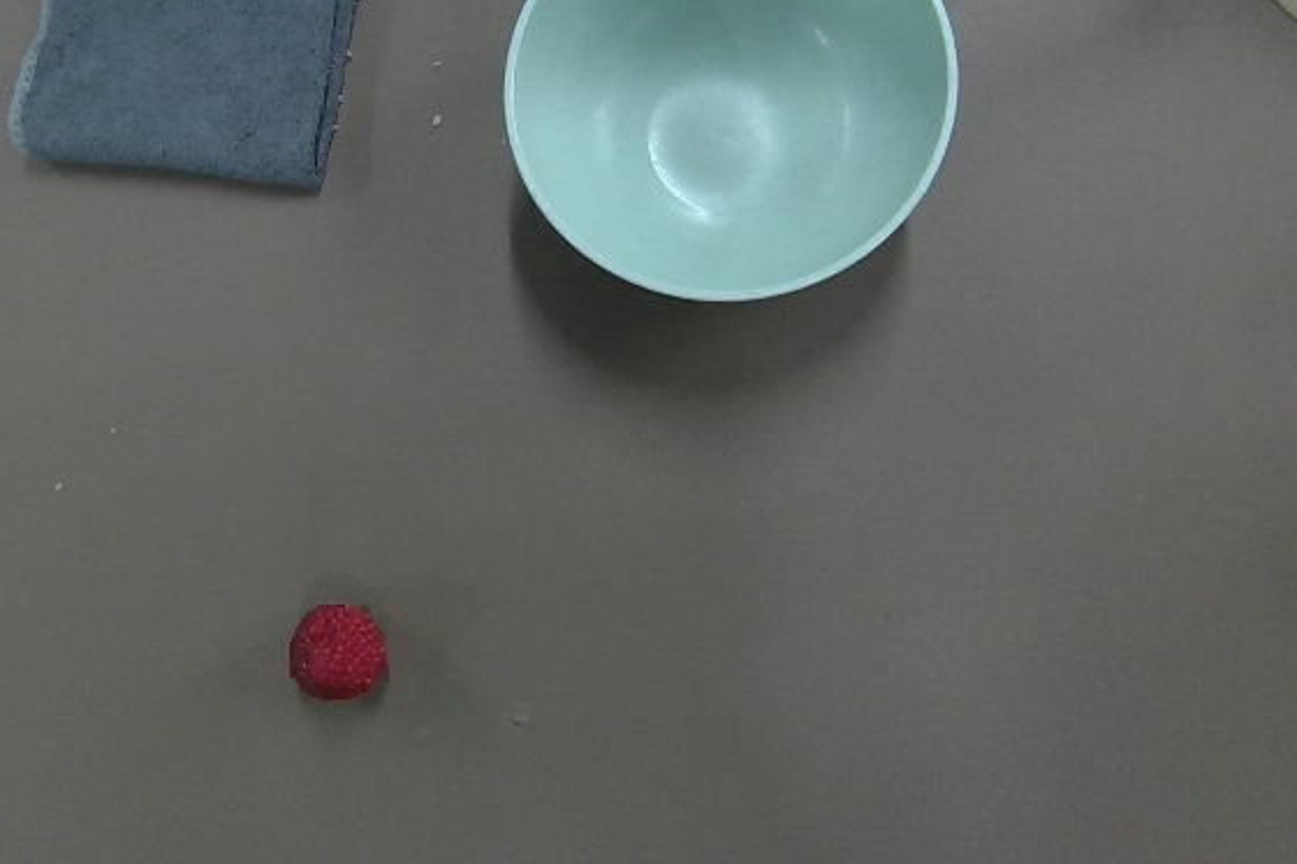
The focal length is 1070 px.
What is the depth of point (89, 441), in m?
0.393
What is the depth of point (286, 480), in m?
0.379
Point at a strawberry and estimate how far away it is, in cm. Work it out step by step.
Location: (336, 649)
Opposite edges: (290, 652), (385, 652)
Size in pixels = 385 − 290 = 95 px
Physical size ≈ 3.0 cm
Distance = focal length × physical size ÷ size in pixels = 1070 × 3.0 ÷ 95 = 33.8 cm
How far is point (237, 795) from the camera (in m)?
0.364
